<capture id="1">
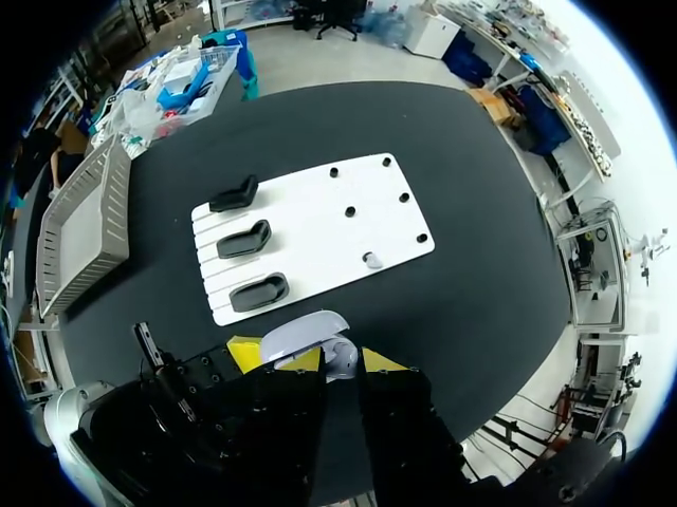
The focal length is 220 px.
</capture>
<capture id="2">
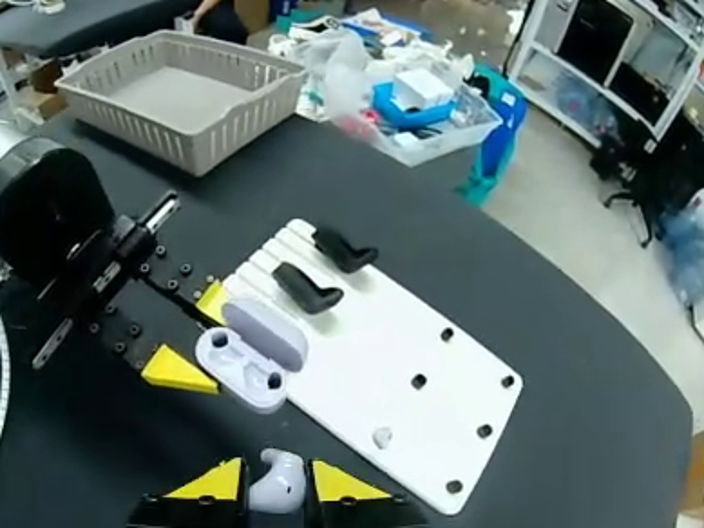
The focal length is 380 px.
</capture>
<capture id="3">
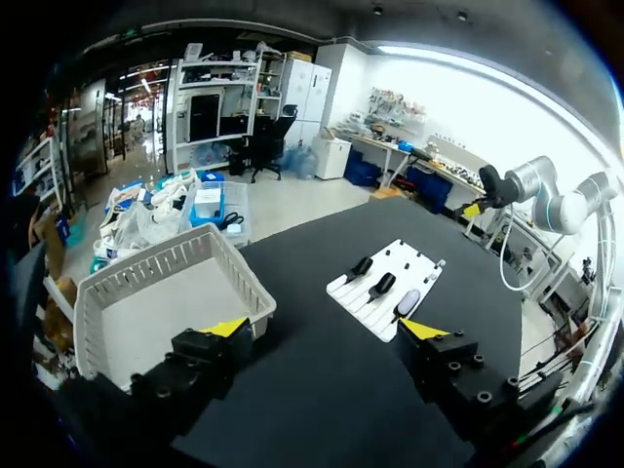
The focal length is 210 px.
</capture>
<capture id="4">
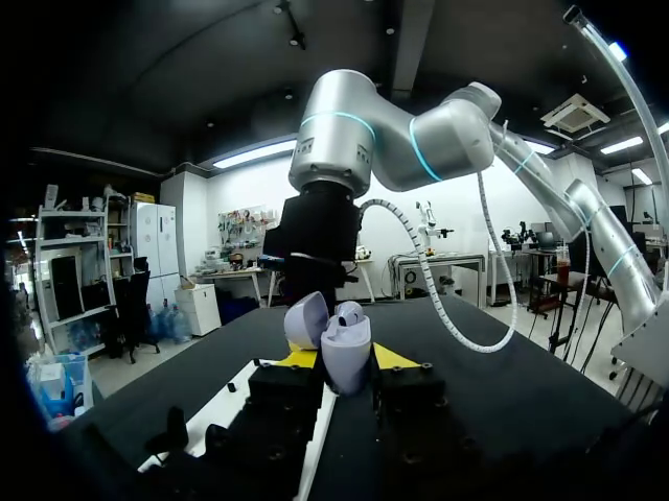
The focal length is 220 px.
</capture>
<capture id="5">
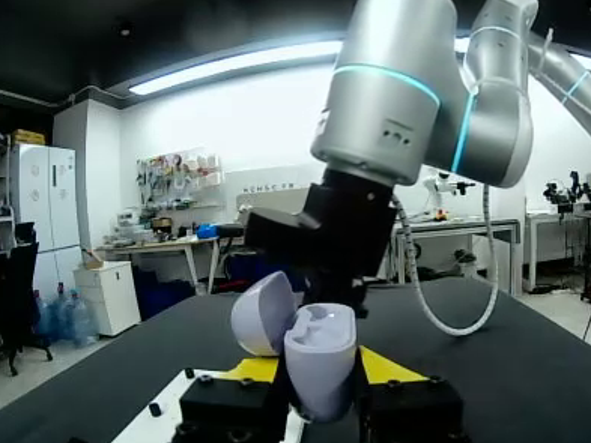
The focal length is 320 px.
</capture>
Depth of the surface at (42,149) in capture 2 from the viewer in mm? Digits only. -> 132
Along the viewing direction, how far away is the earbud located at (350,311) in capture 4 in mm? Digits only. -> 115
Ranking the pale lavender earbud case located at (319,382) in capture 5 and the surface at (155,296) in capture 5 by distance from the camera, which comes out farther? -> surface at (155,296) in capture 5
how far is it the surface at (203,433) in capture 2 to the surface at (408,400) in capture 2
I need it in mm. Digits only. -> 179
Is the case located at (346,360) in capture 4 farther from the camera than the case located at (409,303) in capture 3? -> no
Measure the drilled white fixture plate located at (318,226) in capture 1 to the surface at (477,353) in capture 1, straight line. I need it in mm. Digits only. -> 304
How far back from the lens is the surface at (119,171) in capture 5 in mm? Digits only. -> 3564
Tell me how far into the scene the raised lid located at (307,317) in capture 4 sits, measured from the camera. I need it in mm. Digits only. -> 104
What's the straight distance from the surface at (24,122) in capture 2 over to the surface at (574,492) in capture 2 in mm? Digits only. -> 2625
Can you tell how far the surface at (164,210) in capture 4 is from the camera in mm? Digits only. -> 2423
